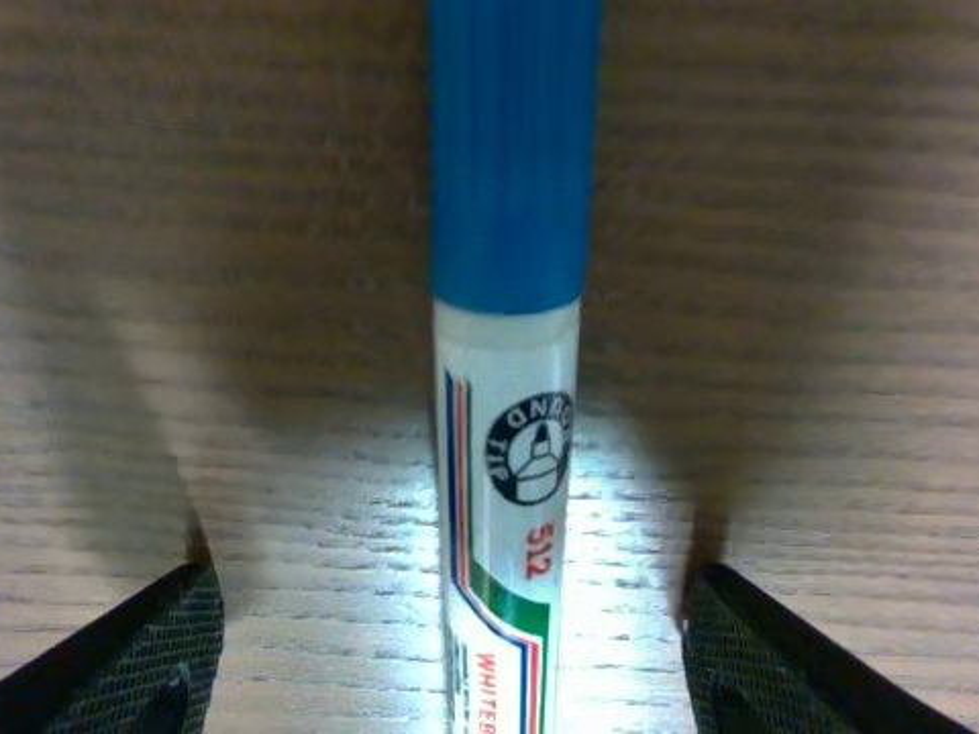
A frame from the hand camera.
Query: How far does the marker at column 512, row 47 sit to either side of the jaws? Measure in millimetres.
Result: Right 7 millimetres
Query: How big a vertical shift, in the tool frame, aims the gripper at the marker? Measure in millimetres.
Result: Up 72 millimetres
